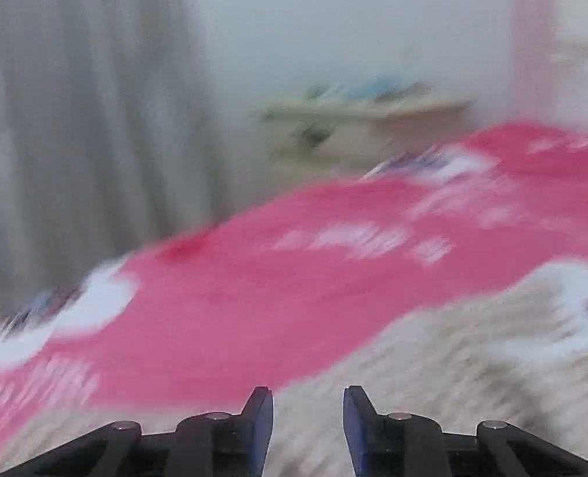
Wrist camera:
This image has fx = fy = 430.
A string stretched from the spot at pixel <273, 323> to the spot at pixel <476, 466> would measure 0.263 metres.
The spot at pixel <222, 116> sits 1.414 metres from the camera.
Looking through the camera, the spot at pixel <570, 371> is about 0.198 metres away.
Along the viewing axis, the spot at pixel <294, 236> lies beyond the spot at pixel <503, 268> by 0.101 metres.
